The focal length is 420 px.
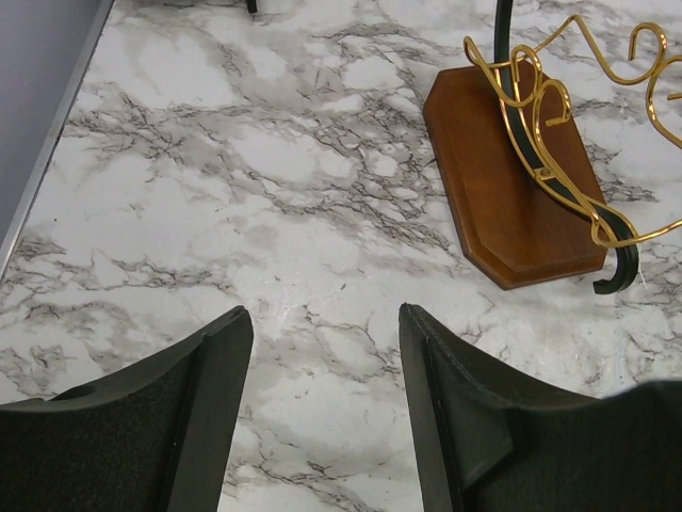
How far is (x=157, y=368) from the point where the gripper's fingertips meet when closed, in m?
0.07

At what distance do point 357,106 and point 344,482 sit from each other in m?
0.32

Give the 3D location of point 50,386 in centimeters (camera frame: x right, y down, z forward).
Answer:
(-22.7, 9.6, 31.9)

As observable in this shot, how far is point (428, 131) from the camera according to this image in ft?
1.26

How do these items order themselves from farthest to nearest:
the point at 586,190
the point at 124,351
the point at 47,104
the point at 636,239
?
the point at 47,104, the point at 586,190, the point at 124,351, the point at 636,239

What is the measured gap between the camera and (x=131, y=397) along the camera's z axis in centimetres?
7.0

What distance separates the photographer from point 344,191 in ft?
1.22

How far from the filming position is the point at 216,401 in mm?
105

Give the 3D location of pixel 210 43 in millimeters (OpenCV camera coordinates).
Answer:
(-131, -212, 403)

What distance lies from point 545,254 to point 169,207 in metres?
0.32

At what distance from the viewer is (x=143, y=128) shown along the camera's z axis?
0.38 meters

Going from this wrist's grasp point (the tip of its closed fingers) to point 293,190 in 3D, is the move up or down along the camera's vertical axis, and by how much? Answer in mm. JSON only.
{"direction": "up", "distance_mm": 81}

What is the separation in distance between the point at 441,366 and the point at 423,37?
0.41 m

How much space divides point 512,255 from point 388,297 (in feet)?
0.35

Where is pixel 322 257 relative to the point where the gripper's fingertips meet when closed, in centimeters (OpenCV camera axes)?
(-1.2, -2.2, 20.5)

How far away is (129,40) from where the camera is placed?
0.40 m

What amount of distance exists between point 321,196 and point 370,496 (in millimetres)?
243

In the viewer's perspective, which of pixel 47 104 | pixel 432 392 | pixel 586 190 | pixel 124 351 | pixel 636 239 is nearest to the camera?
pixel 432 392

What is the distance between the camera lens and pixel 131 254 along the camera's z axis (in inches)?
13.67

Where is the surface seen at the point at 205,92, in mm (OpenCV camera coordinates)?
(-131, -158, 389)

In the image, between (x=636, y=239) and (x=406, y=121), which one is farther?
(x=406, y=121)

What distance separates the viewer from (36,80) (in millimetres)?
379

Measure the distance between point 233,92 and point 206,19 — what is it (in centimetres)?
8.9

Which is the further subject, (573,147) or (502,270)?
(573,147)

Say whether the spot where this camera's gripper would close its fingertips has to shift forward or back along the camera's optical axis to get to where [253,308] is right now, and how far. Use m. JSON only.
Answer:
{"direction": "forward", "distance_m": 0.192}

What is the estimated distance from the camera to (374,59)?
407 millimetres

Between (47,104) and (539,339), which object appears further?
(47,104)
